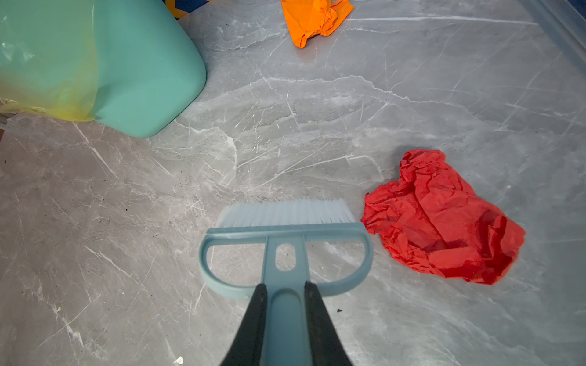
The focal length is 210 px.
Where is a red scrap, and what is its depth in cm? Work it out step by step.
Position in the image: (444, 218)
Edges: (405, 266), (475, 193)
Size in the image = √((475 - 405)² + (266 - 193)²) = 101 px
True size ≈ 8.6 cm
Depth = focal length · true size / size in the image = 210 · 8.6 / 101 = 17.9 cm
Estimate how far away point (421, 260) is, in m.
0.174
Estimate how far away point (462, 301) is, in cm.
17.4
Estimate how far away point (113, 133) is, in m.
0.410
